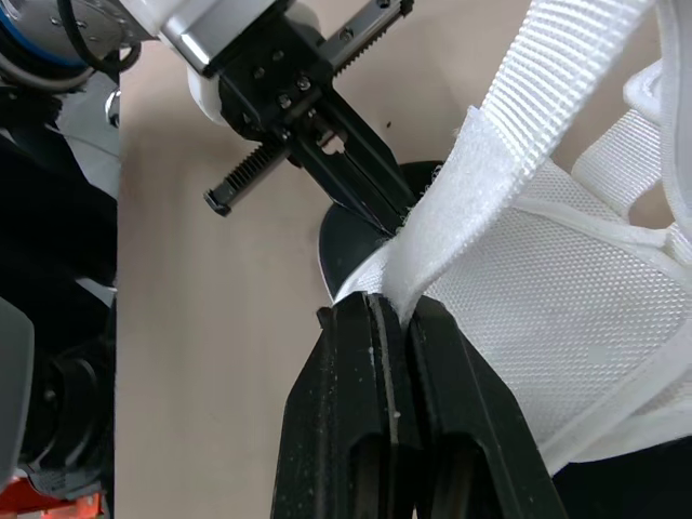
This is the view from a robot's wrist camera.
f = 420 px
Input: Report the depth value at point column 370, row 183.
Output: It's roughly 16.5 centimetres from the lens.
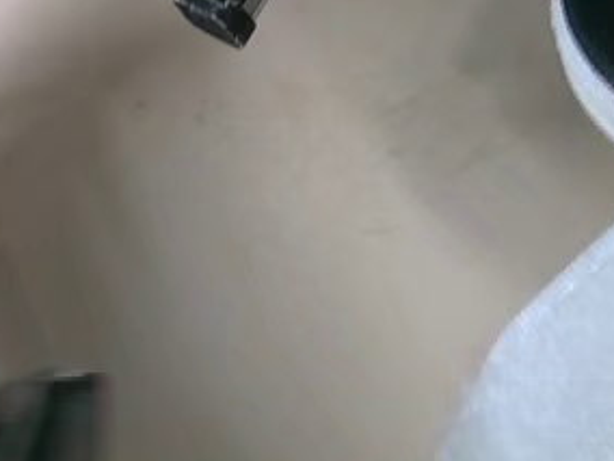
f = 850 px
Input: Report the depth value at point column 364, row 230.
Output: It's roughly 16.1 centimetres from the lens.
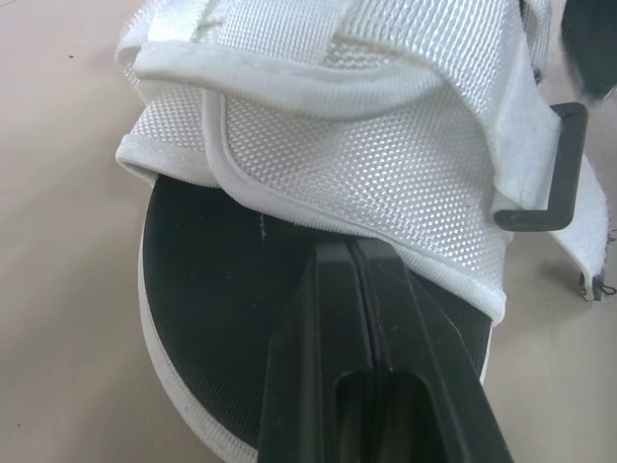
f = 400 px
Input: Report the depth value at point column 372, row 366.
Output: It's roughly 5.5 centimetres from the lens.
